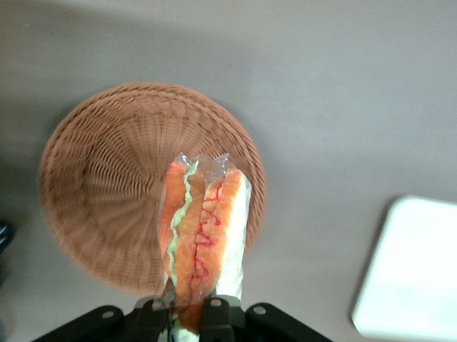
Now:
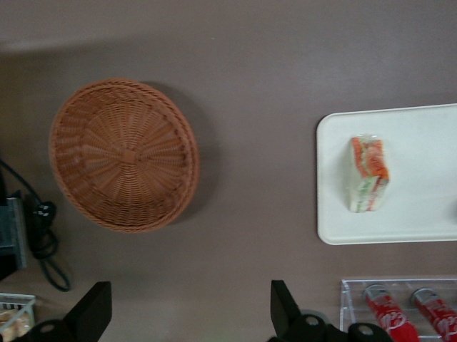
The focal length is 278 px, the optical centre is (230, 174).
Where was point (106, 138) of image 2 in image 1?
[131, 157]
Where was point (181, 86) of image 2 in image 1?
[256, 118]
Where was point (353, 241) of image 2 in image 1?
[384, 331]
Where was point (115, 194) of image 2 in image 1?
[121, 233]
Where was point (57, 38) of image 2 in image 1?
out of view
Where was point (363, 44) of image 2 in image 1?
out of view
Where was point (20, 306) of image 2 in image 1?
out of view
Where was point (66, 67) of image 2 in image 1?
[99, 42]
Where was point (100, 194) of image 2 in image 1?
[99, 229]
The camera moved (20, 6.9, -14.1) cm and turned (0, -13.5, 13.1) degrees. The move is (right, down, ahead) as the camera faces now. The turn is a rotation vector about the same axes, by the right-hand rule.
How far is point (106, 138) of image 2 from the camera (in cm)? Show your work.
Same point in image 1: (131, 157)
Lens distortion: small
With the camera's turn undone = (131, 157) rotated by (0, 13.5, -13.1) degrees = (199, 172)
Disparity in x = 199 - 106 = 93 px
Pixels from centre = 199 - 230 = -31 px
Depth = (focal length * move right - pixels from centre * move ahead) / disparity = (278 * 20 - (-31) * (-14.1)) / 93 = (5560 - 437.1) / 93 = 5122.9 / 93 = 55.1 cm
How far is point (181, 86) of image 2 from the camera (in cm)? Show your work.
Same point in image 1: (256, 118)
Lens distortion: small
With the camera's turn undone = (256, 118) rotated by (0, 13.5, -13.1) degrees = (310, 103)
Disparity in x = 310 - 181 = 129 px
Pixels from centre = 310 - 230 = 80 px
Depth = (focal length * move right - pixels from centre * move ahead) / disparity = (278 * 20 - 80 * (-14.1)) / 129 = (5560 - (-1128)) / 129 = 6688 / 129 = 51.8 cm
